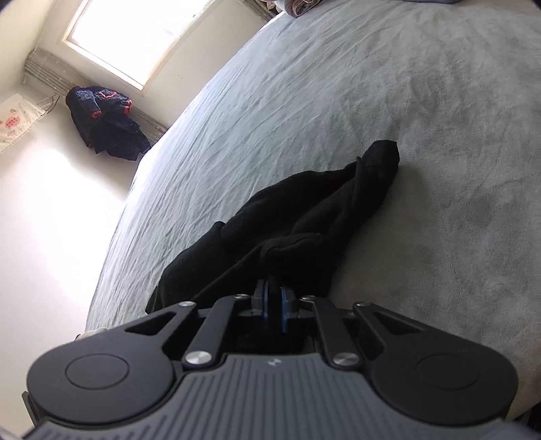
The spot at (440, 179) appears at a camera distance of 13.7 centimetres.
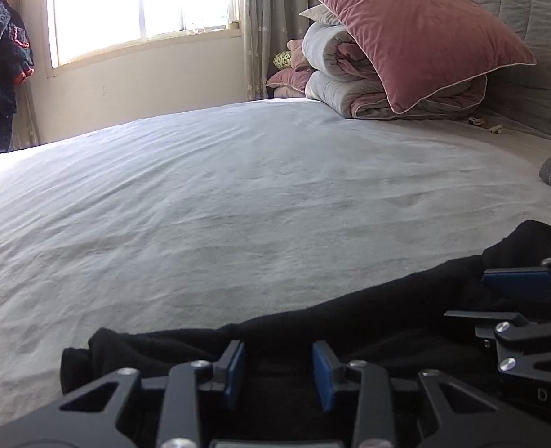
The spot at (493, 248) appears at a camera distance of 20.3 centimetres.
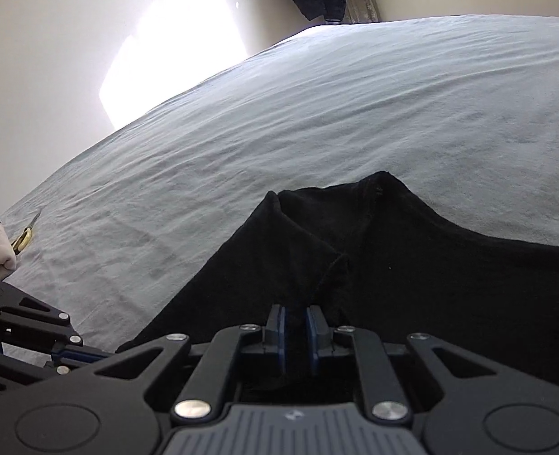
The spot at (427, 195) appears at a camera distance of 21.4 centimetres.
